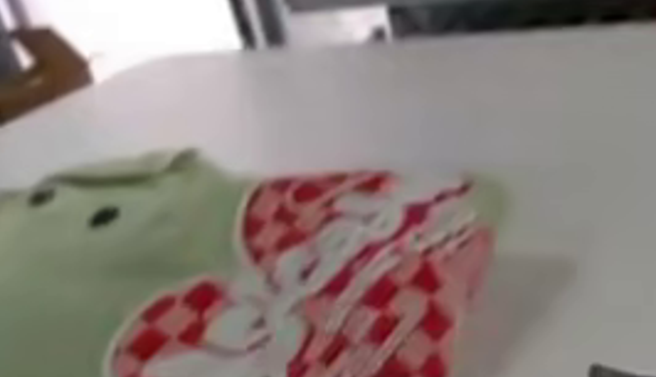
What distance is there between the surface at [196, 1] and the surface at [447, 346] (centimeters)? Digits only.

231

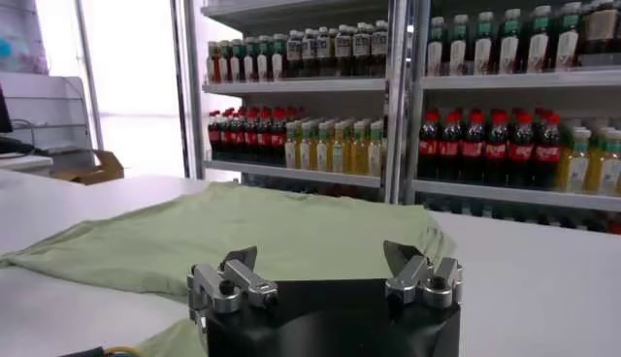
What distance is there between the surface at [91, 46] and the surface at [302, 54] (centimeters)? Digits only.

228

